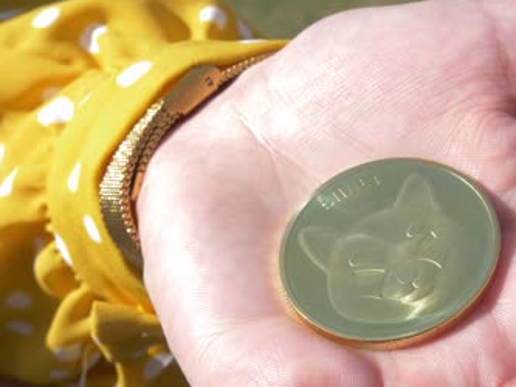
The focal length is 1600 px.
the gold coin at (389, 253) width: 4cm.
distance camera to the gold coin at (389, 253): 29cm.
